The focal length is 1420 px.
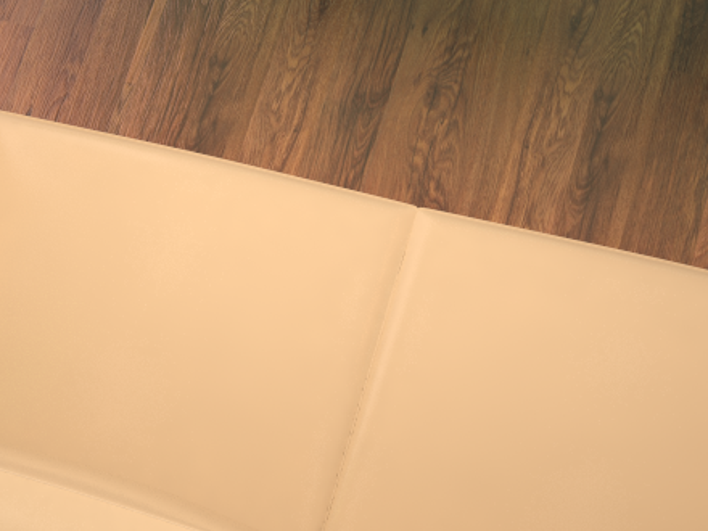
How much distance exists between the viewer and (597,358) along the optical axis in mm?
2149

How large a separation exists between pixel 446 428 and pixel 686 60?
105cm

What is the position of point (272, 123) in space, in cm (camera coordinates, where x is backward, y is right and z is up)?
(-281, -16, 28)

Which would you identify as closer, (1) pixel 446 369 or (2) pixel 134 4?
(1) pixel 446 369

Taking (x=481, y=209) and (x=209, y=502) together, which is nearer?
(x=209, y=502)

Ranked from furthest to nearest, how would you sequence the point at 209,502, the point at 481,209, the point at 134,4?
the point at 134,4, the point at 481,209, the point at 209,502

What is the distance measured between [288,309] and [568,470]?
0.49m

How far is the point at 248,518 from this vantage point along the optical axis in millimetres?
2114

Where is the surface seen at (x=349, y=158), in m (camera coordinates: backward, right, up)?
(-2.77, -0.01, 0.20)

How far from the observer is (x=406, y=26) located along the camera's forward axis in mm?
2876

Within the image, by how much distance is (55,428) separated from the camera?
2172mm

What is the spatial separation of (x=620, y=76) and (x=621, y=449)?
95cm

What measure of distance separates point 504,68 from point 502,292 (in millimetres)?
756

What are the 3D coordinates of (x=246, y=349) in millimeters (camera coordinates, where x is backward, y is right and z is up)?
(-2193, -166, -131)

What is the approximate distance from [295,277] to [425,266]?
0.67ft

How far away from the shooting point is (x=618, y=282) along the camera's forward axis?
219cm

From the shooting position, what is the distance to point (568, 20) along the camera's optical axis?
2859 millimetres

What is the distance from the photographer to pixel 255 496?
2.12m

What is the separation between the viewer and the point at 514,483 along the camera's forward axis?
2096 millimetres

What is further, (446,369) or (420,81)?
(420,81)

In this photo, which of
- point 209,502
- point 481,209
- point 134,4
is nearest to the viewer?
point 209,502

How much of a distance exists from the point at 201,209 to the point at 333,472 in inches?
18.7

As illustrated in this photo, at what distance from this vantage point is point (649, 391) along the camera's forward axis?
2.12 m
